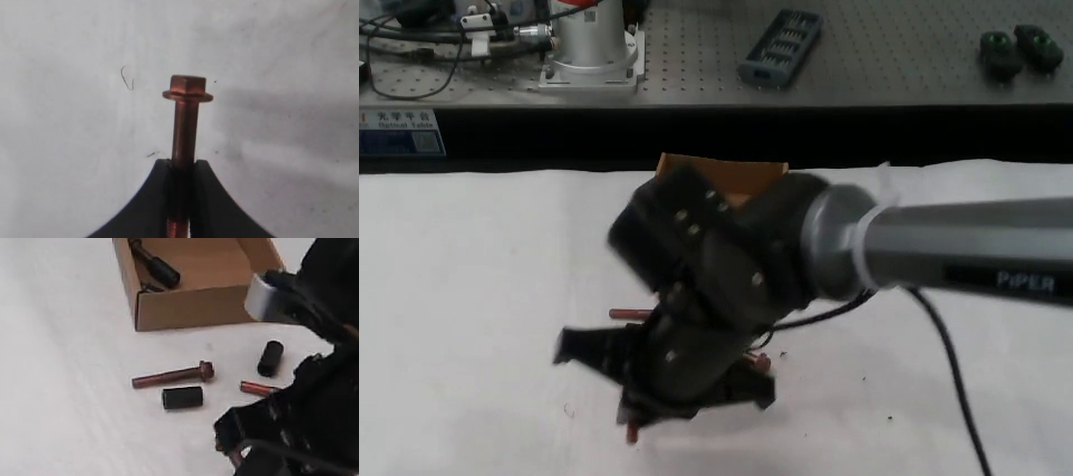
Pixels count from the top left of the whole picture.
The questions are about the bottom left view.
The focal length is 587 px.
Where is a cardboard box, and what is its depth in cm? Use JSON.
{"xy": [207, 311], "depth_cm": 55.7}
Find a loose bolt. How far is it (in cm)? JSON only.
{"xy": [171, 379], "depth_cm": 51.5}
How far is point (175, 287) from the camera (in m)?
0.605
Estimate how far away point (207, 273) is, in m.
0.624
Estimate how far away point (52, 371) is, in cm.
51.3
